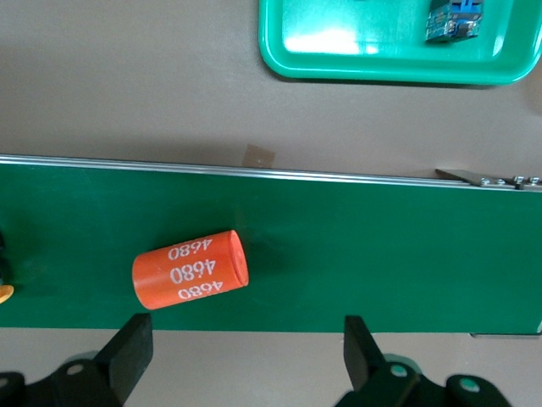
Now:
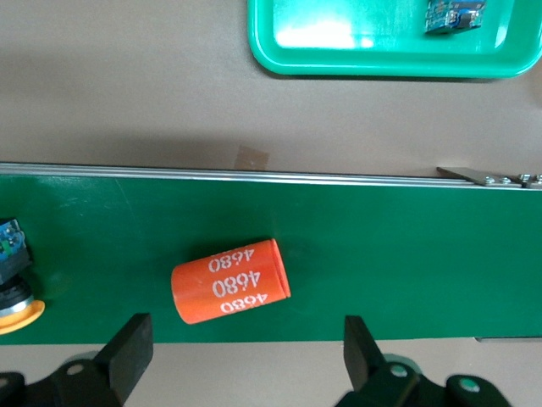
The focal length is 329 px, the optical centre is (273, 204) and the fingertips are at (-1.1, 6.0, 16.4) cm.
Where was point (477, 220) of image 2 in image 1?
[471, 219]
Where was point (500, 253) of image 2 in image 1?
[494, 252]
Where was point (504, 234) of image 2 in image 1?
[497, 233]
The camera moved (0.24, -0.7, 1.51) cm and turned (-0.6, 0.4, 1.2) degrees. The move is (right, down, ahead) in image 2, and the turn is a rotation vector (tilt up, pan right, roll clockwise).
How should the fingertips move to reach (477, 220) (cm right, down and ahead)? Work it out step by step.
In image 1: (471, 219)
Lens distortion: small
Without the rotation = (471, 219) rotated by (0.6, -0.4, -1.2) degrees = (468, 211)
Parallax in x = 468 − 477 = -9 px, too small to triangulate
Estimated depth ≈ 27.5 cm
Right of the camera ≈ 17.3 cm
Down from the camera ≈ 1.3 cm
Offset = (right, down, depth) − fingertips = (17.3, 1.3, 27.5) − (-1.1, 6.0, 16.4) = (18.4, -4.7, 11.1) cm
If I closed now, would that point be between the fingertips? no
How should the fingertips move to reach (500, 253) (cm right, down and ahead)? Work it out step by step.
In image 1: (494, 252)
Lens distortion: small
Without the rotation = (494, 252) rotated by (0.6, -0.4, -1.2) degrees = (491, 244)
Parallax in x = 491 − 500 = -9 px, too small to triangulate
Estimated depth ≈ 28.8 cm
Right of the camera ≈ 20.2 cm
Down from the camera ≈ 4.4 cm
Offset = (right, down, depth) − fingertips = (20.2, 4.4, 28.8) − (-1.1, 6.0, 16.4) = (21.3, -1.6, 12.4) cm
If I closed now, would that point be between the fingertips? no
